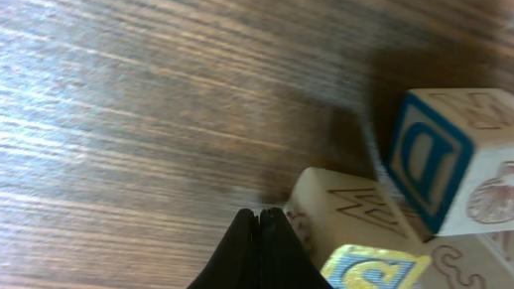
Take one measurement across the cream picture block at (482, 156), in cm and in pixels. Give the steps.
True size ≈ 4.0 cm
Opposite edges: (482, 88), (482, 232)
Apparent size = 232 - 88 = 144 px
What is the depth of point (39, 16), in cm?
7.2
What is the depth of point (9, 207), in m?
0.094
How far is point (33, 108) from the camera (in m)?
0.082
